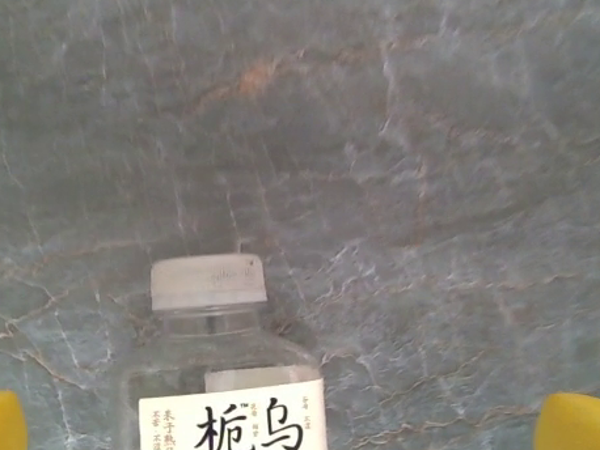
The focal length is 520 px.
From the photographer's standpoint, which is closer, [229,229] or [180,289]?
[180,289]

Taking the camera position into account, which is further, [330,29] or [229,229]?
[330,29]

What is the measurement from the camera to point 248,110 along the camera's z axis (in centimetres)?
22.2

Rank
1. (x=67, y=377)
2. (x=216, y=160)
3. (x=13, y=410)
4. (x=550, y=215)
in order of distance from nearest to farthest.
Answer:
(x=13, y=410) → (x=67, y=377) → (x=216, y=160) → (x=550, y=215)

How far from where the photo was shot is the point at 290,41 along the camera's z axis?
0.755 feet

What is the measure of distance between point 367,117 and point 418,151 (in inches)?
1.09

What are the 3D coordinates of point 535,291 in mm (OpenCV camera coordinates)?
(106, 30, 238)

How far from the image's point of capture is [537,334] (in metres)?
0.235

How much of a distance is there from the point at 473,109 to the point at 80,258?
18.6 cm

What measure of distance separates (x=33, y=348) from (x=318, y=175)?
13.4 cm

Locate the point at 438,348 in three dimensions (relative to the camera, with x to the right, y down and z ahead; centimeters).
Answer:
(5.9, 5.3, 22.4)

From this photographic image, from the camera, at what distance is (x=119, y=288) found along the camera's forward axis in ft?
0.658

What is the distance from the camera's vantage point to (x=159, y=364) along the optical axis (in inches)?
6.24

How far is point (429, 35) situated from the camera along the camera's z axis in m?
0.245

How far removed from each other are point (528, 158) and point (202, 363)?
178 millimetres

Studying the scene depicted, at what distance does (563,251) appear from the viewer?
0.243m

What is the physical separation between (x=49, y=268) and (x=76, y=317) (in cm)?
2.2

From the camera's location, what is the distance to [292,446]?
0.527 ft

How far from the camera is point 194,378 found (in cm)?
15.7

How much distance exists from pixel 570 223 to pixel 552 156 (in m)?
0.033

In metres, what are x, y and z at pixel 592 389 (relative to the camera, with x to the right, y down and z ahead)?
(0.131, 0.074, 0.236)

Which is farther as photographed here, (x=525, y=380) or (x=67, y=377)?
(x=525, y=380)

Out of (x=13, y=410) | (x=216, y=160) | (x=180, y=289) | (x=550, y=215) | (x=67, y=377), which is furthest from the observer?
(x=550, y=215)
